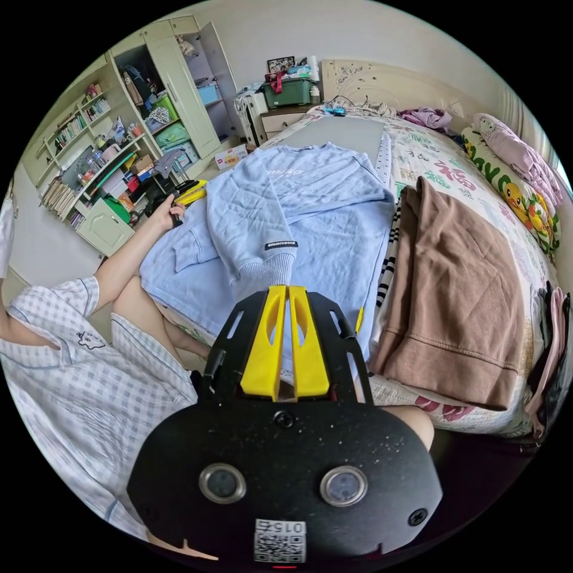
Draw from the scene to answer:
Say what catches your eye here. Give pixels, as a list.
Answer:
- wardrobe [179,83]
- nightstand [280,119]
- folded brown garment [453,299]
- green box [287,92]
- patterned quilt [441,166]

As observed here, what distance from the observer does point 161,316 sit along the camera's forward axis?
0.497 m

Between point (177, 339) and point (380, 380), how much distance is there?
595 mm

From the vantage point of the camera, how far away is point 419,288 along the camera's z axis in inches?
9.35

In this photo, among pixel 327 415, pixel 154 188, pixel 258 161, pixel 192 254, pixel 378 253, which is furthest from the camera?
pixel 154 188

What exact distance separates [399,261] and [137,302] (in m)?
0.760

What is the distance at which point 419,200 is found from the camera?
29.7 cm

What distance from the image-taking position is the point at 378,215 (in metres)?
0.377

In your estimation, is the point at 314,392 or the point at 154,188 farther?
the point at 154,188

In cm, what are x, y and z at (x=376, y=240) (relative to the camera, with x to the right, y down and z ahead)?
(20.8, -11.3, 34.1)

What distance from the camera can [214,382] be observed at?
0.205 ft

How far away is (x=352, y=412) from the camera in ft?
0.148

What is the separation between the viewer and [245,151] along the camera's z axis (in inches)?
73.50

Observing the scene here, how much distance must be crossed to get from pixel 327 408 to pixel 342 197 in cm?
50.6

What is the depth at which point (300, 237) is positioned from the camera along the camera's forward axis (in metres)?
0.392

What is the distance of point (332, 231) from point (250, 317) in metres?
0.356

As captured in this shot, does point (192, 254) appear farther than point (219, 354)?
Yes

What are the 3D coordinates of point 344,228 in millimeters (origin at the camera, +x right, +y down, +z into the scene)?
(144, -151, 378)
